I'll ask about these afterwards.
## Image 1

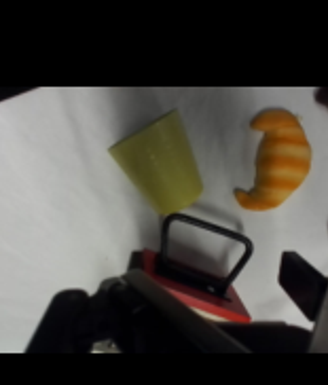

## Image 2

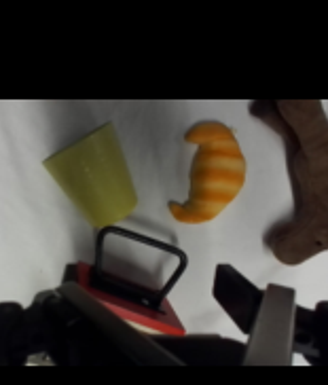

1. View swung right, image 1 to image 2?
yes
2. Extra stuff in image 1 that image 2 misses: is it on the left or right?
left
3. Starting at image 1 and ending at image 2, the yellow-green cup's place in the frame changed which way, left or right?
left
